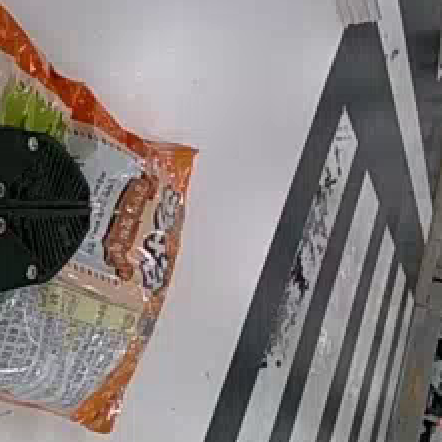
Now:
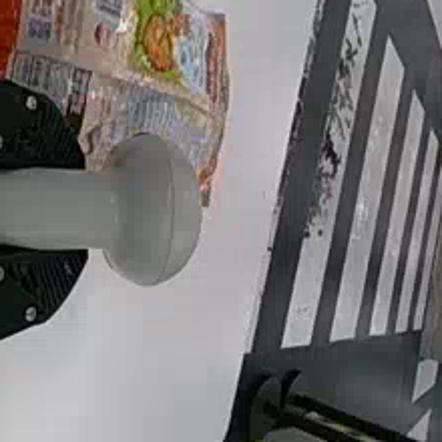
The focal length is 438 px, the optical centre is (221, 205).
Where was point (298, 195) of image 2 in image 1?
[261, 318]
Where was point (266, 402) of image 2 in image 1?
out of view
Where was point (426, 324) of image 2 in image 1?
out of view
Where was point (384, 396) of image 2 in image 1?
out of view
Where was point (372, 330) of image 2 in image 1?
out of view
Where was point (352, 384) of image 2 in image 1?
out of view
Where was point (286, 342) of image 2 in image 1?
out of view
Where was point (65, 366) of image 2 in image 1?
out of view
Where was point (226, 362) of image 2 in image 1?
out of view
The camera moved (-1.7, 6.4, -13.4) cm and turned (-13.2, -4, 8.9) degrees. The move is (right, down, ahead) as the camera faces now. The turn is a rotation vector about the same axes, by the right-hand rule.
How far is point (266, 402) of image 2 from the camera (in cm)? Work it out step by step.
Match in image 1: out of view, so can't triangulate
Estimated depth ≈ 218.9 cm
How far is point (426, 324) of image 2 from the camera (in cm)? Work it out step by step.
Match in image 1: out of view, so can't triangulate
Estimated depth ≈ 585.9 cm
